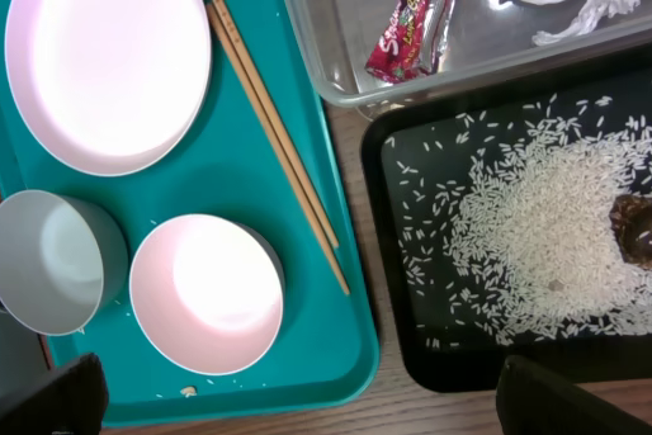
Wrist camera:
In the picture from the camera on the wrist, what's the up/down difference between the pink-white plate located at x=107, y=57 and the gripper's direction line? up: 2.3 inches
Moving forward 10 inches along where it's aimed, does the hand stay short of the black tray located at x=591, y=359? Answer yes or no. no
Gripper-to-chopstick located at x=217, y=24 alignment offset, please. left: 2.4 inches and up: 3.2 inches
Which direction, left or right, aligns the end effector with the black tray located at x=591, y=359? right
Would a move to the left bring the gripper in line with the teal tray located at x=217, y=176? Answer yes or no. yes
Tell me the sideways distance I'd have to cover to line up with the pink-white plate located at x=107, y=57. left: 6.2 inches
Moving forward 8 inches along where it's aimed, does the hand stay short of the chopstick located at x=217, y=24? Answer yes or no. yes
